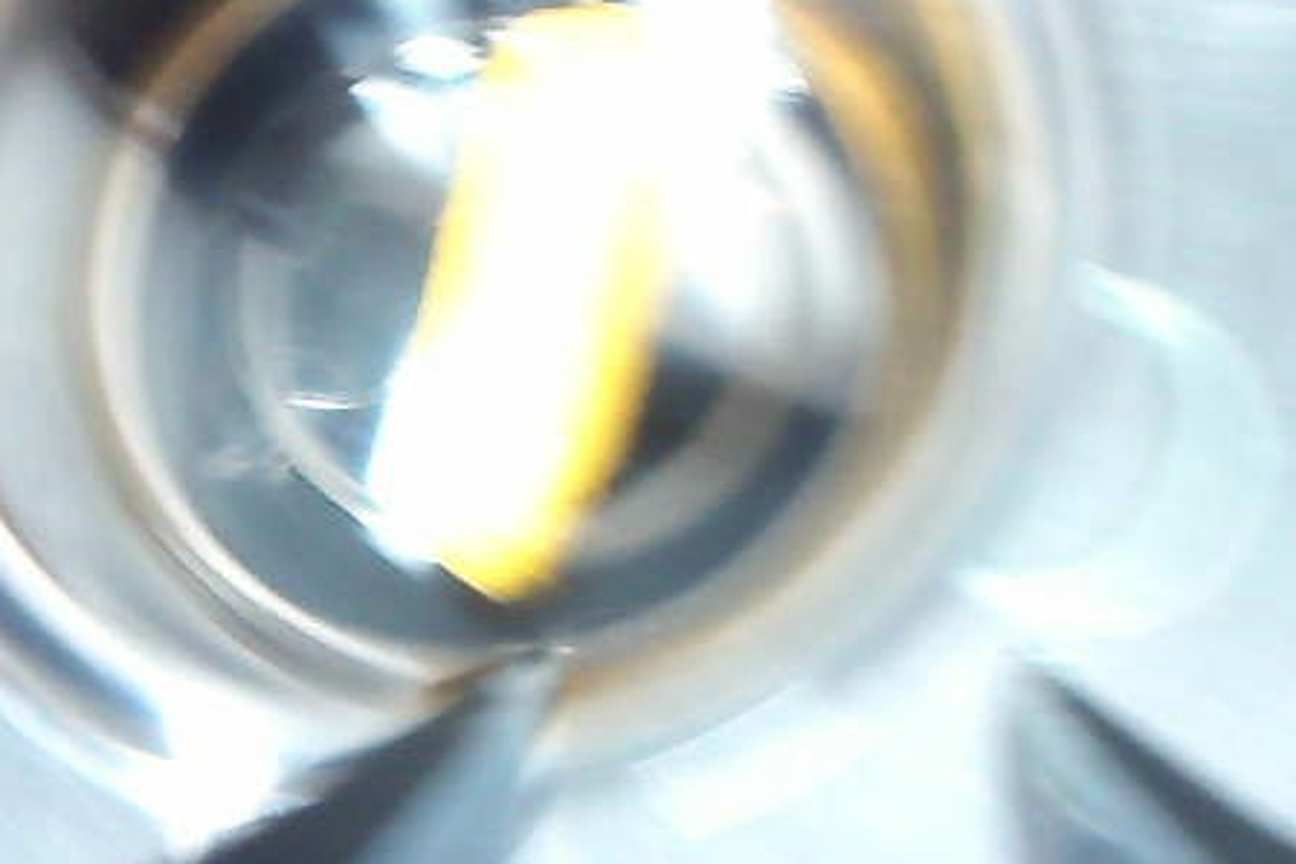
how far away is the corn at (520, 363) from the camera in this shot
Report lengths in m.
0.302
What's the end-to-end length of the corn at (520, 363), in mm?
141
